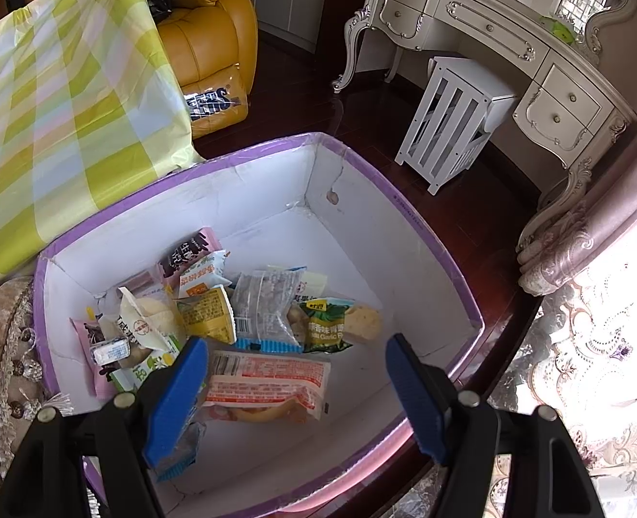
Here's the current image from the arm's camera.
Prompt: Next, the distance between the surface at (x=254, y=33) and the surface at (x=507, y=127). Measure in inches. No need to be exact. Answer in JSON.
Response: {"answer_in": 50}

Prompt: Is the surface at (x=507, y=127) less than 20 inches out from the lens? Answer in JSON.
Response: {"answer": false}

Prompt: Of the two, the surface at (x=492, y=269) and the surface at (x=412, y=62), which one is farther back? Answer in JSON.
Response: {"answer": "surface at (x=412, y=62)"}

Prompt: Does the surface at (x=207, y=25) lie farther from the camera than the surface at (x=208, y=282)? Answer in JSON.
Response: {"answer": true}

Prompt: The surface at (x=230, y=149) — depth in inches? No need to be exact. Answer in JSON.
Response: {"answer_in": 41}

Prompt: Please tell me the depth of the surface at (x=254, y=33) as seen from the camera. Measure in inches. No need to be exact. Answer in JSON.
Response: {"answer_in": 34}

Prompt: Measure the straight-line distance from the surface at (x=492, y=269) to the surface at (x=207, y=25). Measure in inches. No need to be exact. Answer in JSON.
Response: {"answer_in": 53}

